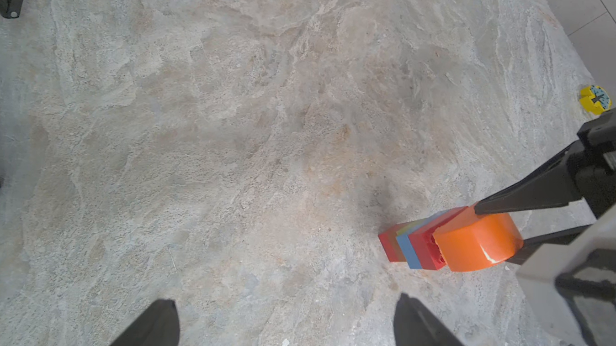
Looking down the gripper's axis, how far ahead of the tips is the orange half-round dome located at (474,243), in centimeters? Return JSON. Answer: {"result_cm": 11.6}
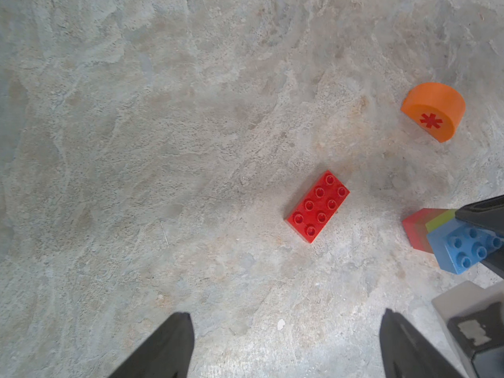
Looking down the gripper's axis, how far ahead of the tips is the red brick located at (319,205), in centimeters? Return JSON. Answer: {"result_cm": 15.0}
